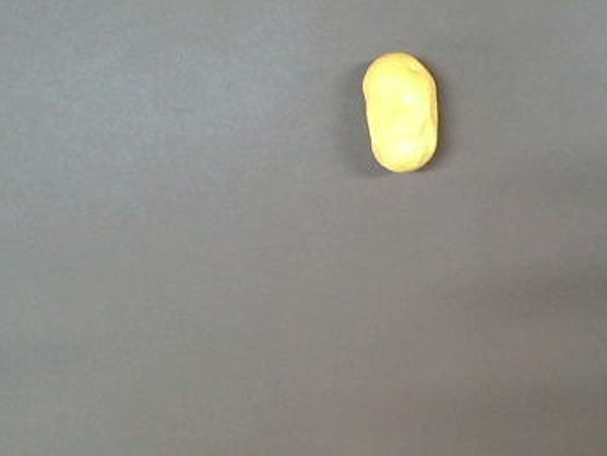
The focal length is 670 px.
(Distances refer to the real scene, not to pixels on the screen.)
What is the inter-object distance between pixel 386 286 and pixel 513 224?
0.125 m

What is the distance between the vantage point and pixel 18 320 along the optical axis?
2.143ft

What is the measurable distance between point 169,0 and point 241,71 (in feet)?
0.261

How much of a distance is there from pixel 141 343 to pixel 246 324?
0.101 metres

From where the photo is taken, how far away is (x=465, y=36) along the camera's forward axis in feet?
1.810

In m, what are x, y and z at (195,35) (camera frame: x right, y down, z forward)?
(-0.087, -0.158, 0.588)

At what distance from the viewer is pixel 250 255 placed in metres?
0.608

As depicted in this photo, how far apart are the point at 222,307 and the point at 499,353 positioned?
0.256 meters

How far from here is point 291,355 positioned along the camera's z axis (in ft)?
2.019

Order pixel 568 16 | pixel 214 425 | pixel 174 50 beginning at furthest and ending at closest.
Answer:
1. pixel 214 425
2. pixel 174 50
3. pixel 568 16

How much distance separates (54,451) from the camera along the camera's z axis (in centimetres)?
66.9

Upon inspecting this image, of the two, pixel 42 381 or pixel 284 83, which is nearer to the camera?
pixel 284 83

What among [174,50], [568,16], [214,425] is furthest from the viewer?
[214,425]

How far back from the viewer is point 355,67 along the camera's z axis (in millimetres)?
571

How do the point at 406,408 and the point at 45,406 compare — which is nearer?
the point at 406,408

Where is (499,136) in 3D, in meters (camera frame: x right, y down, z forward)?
(0.166, -0.078, 0.558)

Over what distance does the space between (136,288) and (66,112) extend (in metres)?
0.162

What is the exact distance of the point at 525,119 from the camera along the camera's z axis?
21.75 inches

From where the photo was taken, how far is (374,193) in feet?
1.912

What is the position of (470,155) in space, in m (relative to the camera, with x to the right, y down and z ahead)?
(0.143, -0.062, 0.565)

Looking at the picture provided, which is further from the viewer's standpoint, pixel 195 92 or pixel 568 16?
pixel 195 92

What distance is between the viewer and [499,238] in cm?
57.0

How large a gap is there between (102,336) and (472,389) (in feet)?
1.136
